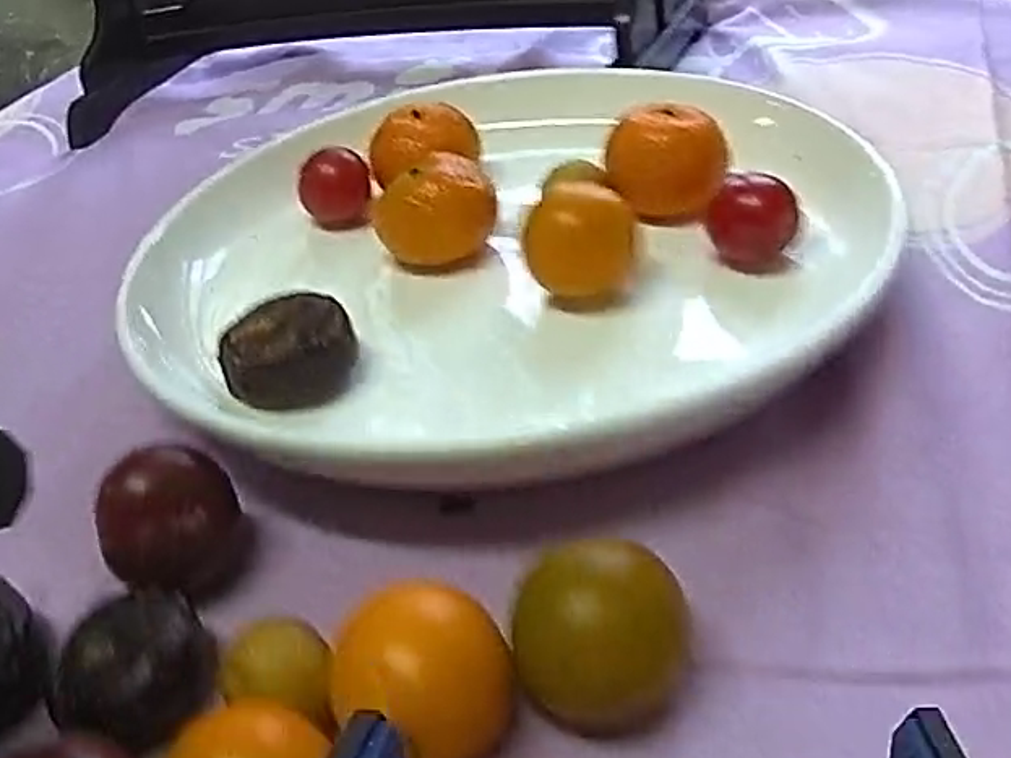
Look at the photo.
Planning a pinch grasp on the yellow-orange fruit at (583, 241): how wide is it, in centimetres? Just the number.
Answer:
3.6
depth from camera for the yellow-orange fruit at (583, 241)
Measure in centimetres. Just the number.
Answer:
29.4
